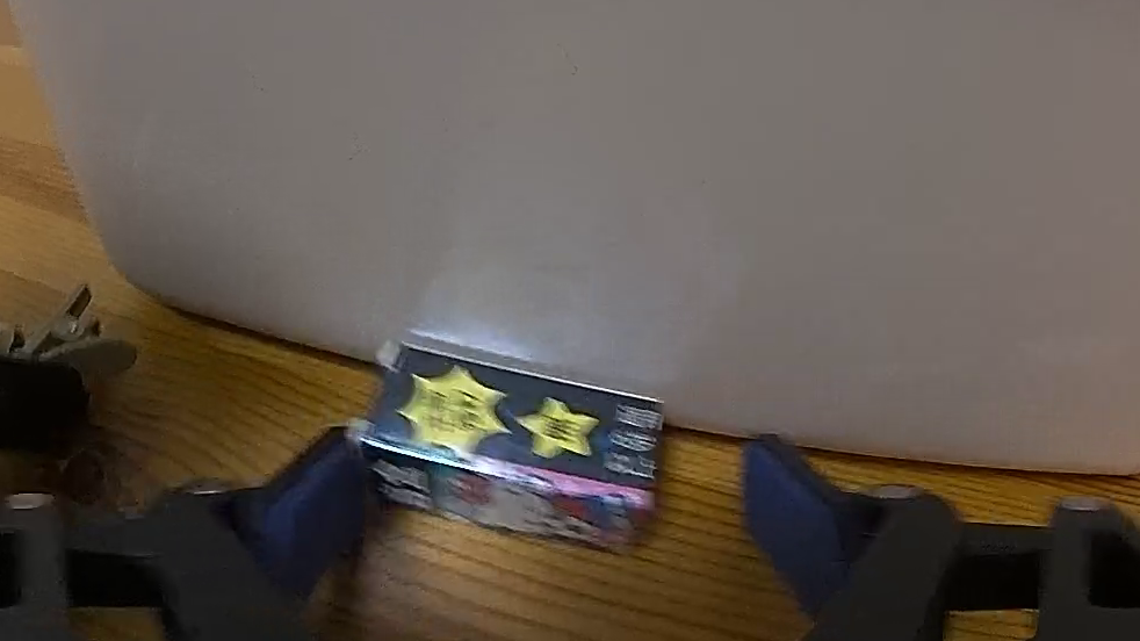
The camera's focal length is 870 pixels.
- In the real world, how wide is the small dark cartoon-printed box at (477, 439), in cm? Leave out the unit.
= 2.8
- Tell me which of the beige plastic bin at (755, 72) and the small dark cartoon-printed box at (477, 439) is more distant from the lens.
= small dark cartoon-printed box
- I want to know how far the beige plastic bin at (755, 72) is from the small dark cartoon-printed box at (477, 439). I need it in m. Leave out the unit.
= 0.076
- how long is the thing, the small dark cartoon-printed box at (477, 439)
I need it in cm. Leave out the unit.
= 5.0
